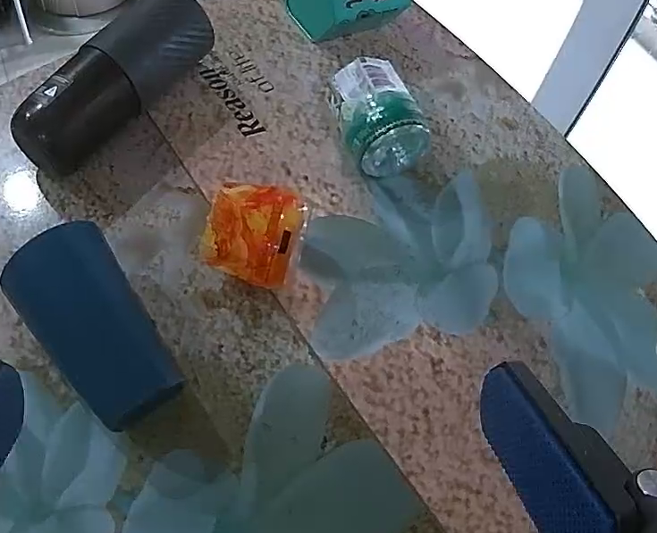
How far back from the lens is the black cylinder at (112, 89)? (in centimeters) 35.7 centimeters.
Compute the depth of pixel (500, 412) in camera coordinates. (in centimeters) 11.0 centimeters.
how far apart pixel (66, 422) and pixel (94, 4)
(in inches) 60.5 inches.
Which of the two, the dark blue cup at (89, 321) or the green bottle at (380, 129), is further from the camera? The green bottle.
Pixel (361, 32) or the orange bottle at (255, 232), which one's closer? The orange bottle at (255, 232).
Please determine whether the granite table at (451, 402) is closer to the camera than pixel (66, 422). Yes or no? No.
